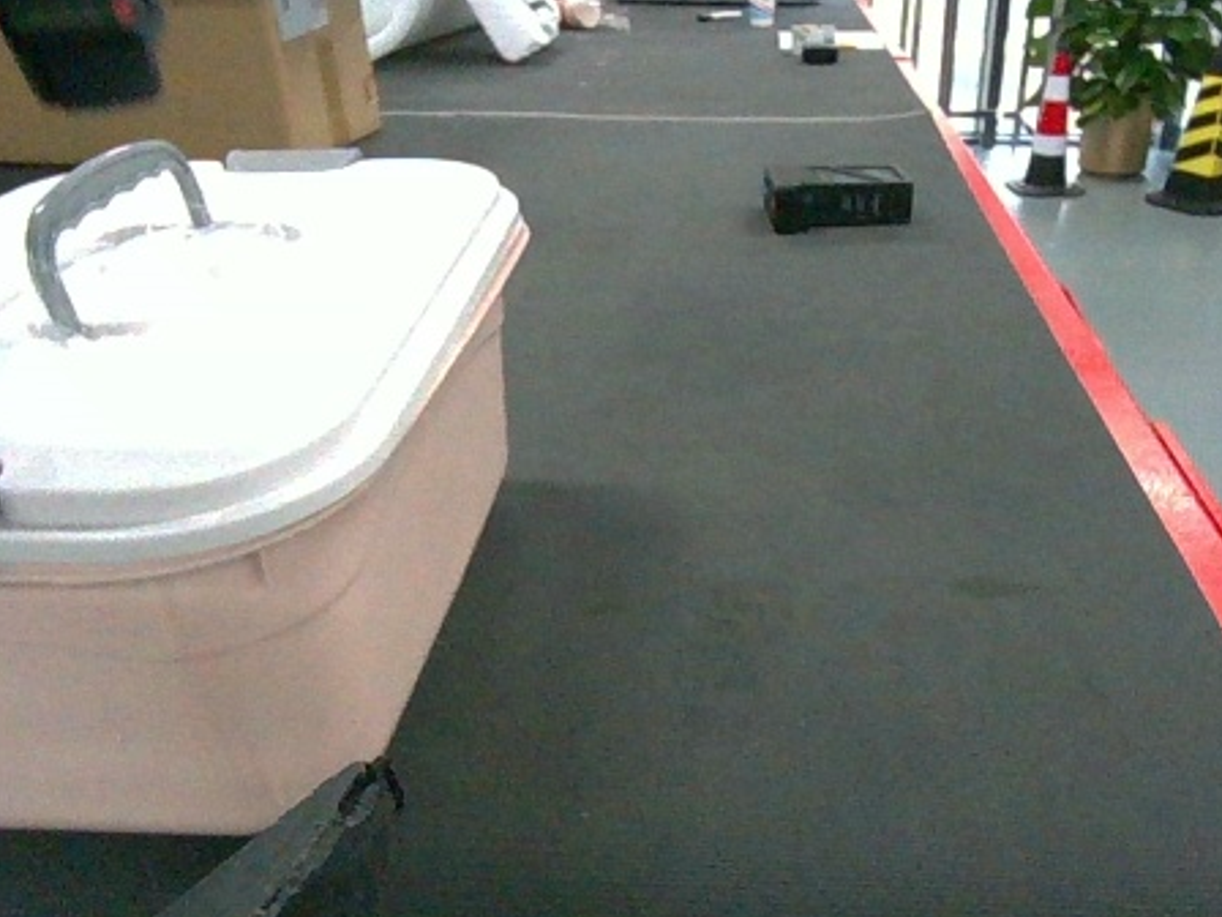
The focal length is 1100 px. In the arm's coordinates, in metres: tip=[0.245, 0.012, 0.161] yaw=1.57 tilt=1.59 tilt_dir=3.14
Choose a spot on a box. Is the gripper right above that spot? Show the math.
Box: at (173, 552)
Spot straight below the gripper: below the picture
Error right in the picture: about -0.153 m
Error up in the picture: about 0.163 m
Picture right, in the arm's axes = (cos(yaw), sin(yaw)) = (cos(1.57), sin(1.57)) = (0.001, 1.000)
Picture up, in the arm's axes = (-sin(yaw), cos(yaw)) = (-1.000, 0.001)
Move = error right * picture right + error up * picture up = -0.153 * (0.001, 1.000) + 0.163 * (-1.000, 0.001) = (-0.163, -0.153) m
New position = tip + move = (0.245, 0.012) + (-0.163, -0.153) = (0.082, -0.141) m
Length of the move = sqrt((-0.163)^2 + (-0.153)^2) = 0.224 m
Lined up (within 0.02 m)? 0.224 >= 0.02, so no
